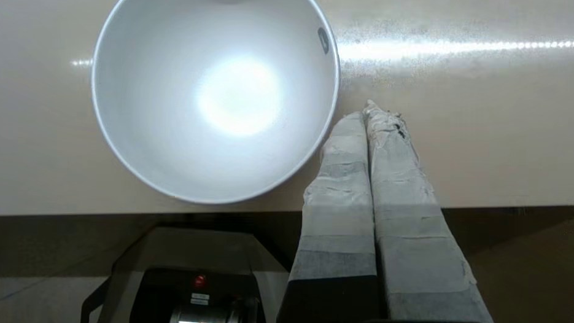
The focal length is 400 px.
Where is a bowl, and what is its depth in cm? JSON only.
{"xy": [216, 64], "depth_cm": 22.9}
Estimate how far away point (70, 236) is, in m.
1.283
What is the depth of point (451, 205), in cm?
23.7
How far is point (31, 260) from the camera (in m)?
1.285
